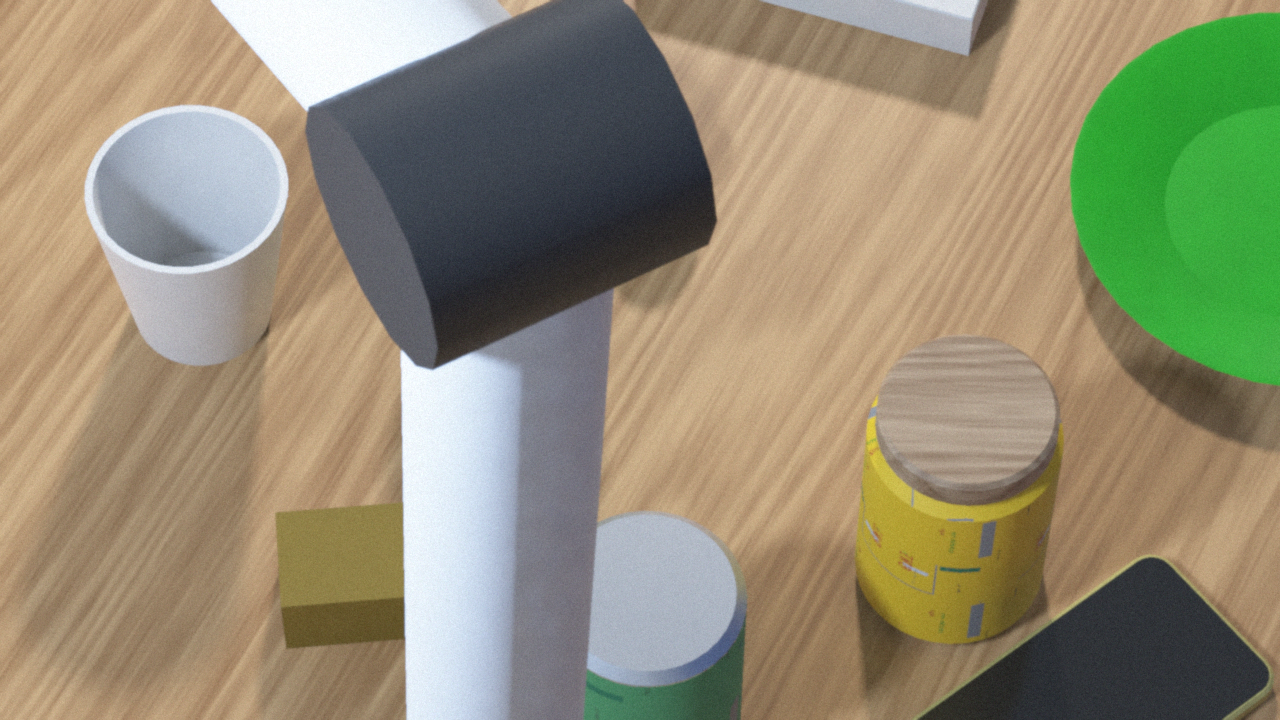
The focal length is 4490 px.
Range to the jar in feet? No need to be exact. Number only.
5
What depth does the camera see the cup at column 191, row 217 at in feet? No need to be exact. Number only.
6
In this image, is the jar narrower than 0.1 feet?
Nope
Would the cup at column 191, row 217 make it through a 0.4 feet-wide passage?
Yep
